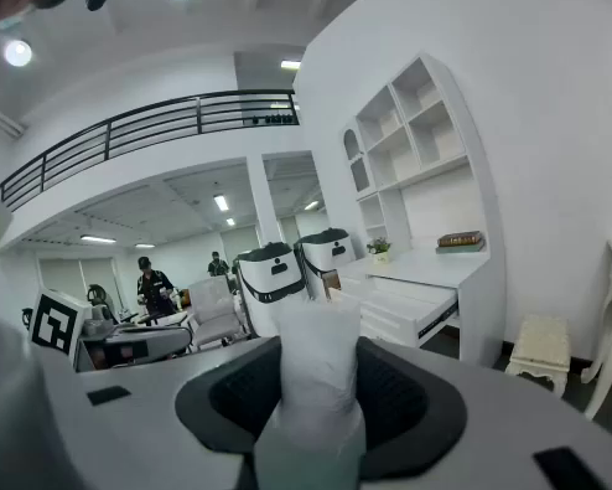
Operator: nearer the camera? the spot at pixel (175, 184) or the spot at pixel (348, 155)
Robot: spot at pixel (348, 155)
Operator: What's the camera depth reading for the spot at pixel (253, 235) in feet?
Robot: 20.2
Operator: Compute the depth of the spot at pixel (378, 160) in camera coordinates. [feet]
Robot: 4.4
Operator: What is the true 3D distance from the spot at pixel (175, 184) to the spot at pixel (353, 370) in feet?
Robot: 12.8
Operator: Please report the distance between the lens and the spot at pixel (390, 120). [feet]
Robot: 4.1
